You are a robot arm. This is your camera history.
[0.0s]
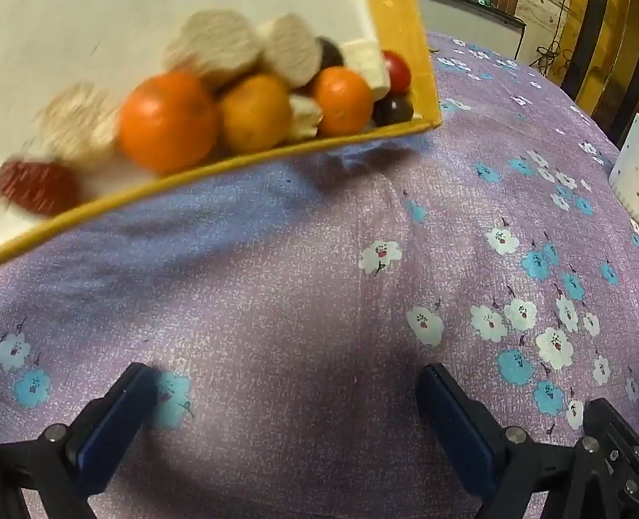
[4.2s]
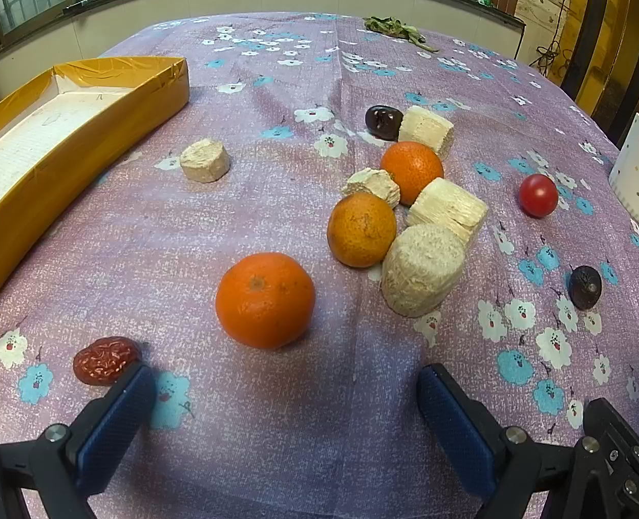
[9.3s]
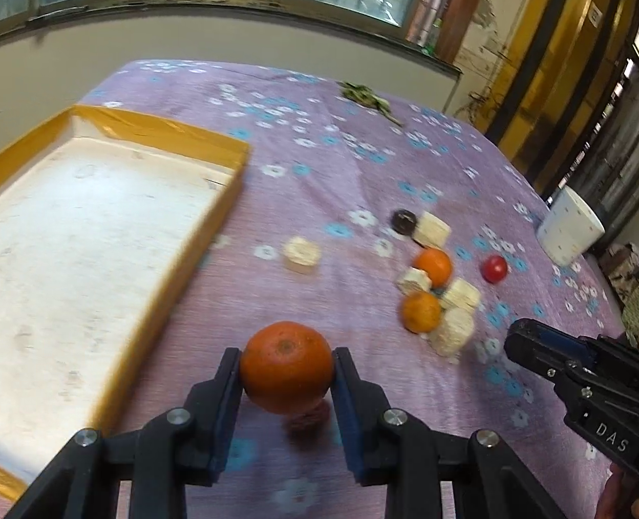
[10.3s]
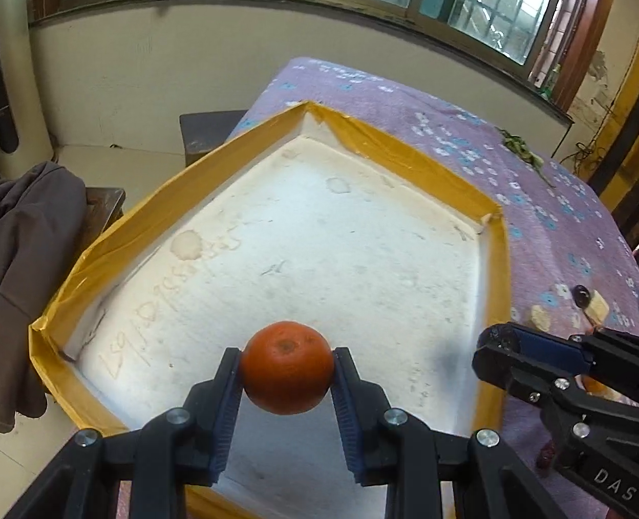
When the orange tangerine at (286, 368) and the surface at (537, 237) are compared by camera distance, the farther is the surface at (537, 237).
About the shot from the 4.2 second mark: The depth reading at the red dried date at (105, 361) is 9.1 centimetres.
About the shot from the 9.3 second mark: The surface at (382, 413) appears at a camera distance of 7.8 centimetres.
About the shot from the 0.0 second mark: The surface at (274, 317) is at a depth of 12.2 centimetres.
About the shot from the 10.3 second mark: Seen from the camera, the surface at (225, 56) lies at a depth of 106.0 centimetres.
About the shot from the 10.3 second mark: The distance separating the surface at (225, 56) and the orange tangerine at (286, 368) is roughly 135.0 centimetres.
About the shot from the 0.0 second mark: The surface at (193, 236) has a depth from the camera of 14.2 centimetres.
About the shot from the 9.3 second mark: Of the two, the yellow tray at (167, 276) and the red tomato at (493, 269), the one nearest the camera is the yellow tray.
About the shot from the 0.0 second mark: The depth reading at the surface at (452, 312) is 12.9 centimetres.
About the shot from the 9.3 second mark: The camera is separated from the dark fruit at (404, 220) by 30.1 centimetres.
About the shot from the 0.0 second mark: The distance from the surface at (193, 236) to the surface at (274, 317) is 5.8 centimetres.
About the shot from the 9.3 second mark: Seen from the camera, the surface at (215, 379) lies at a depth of 9.2 centimetres.
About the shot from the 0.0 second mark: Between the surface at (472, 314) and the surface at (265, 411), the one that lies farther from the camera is the surface at (472, 314).
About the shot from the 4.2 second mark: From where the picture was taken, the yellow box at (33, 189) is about 11.5 centimetres away.
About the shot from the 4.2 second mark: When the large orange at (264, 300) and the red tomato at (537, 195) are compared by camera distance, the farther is the red tomato.
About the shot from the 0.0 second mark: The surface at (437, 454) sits 9.4 centimetres from the camera.
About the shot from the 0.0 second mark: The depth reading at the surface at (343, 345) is 11.8 centimetres.
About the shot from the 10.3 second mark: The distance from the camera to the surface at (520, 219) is 36.2 centimetres.
